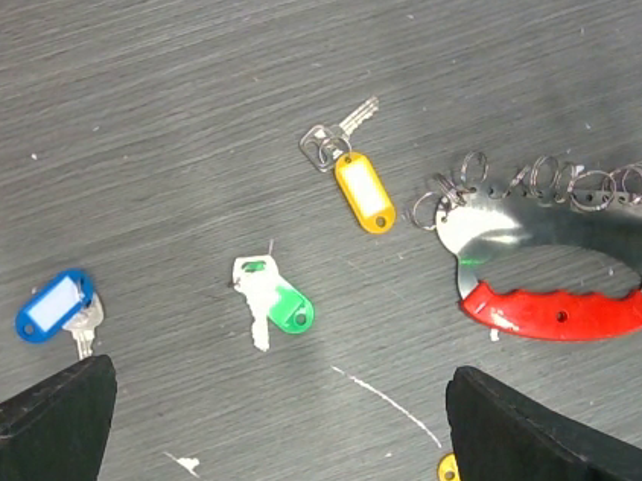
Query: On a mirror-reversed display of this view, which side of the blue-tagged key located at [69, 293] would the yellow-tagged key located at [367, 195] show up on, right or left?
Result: left
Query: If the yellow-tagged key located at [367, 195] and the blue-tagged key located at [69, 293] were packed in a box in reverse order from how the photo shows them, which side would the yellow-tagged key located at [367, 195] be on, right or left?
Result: left
